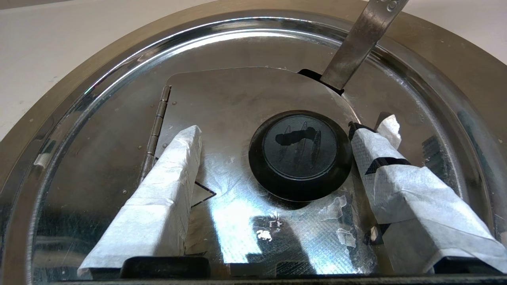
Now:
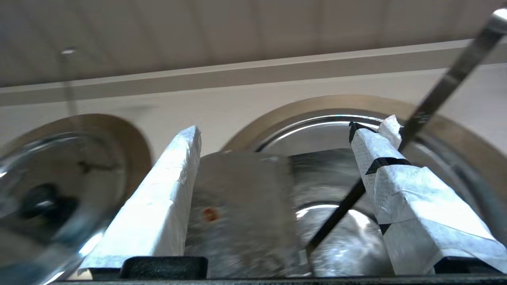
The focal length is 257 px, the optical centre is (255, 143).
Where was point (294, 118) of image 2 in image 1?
[154, 39]
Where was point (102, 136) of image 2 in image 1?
out of view
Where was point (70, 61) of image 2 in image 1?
out of view
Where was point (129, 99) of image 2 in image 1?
out of view
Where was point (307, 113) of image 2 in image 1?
[175, 30]
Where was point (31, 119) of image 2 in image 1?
out of view
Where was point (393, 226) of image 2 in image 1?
on the gripper
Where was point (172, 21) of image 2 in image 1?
out of view
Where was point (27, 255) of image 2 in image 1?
out of view
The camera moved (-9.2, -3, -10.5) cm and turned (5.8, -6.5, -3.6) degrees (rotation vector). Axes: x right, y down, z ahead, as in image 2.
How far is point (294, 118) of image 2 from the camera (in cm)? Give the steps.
In image 1: (154, 39)
Lens distortion: small
Corrected for the turn = (154, 39) rotated by (-5.8, 6.5, 3.6) degrees = (195, 66)
Parallax in x = 195 - 294 = -99 px
Pixels from centre = 195 - 255 = -60 px
Depth = (focal length · move right - pixels from centre · move ahead) / parallax = (257 · (-9.2) - (-60) · (-10.5)) / (-99) = (-2364.4 - 630) / (-99) = -2994.4 / (-99) = 30.2 cm
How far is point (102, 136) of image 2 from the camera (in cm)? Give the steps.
In image 1: out of view, so can't triangulate
Depth by eye ≈ 34.4 cm
